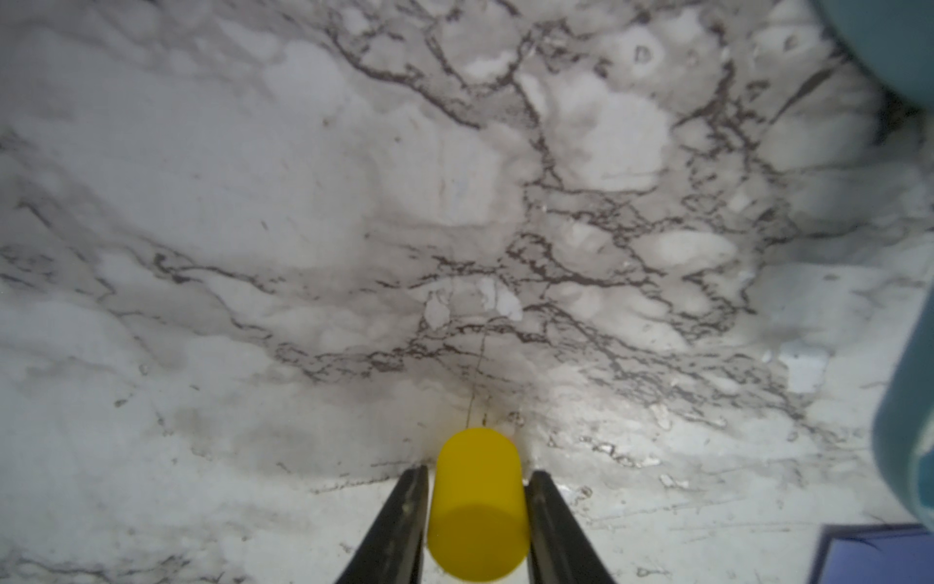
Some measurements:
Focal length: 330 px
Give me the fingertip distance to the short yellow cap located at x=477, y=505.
Something like 0.8 inches.
